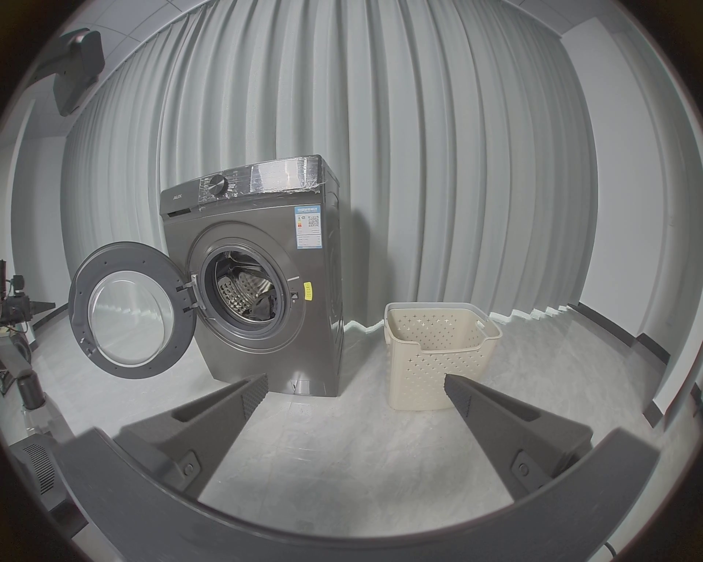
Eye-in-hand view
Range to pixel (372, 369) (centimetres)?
85.6
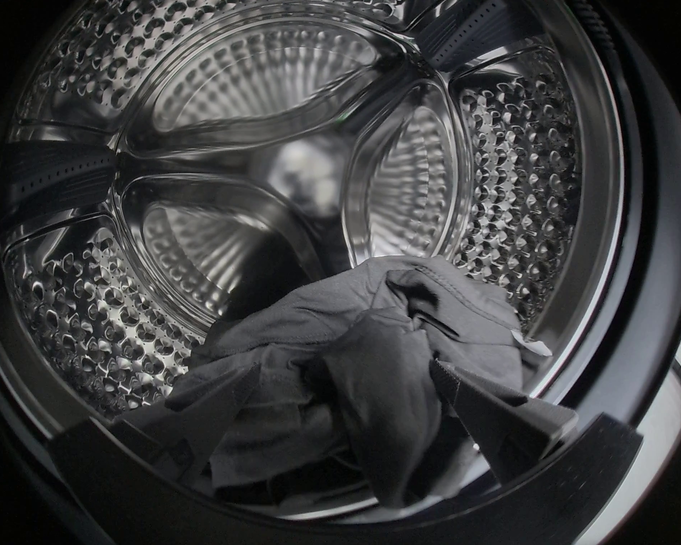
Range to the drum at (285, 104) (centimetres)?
14.8
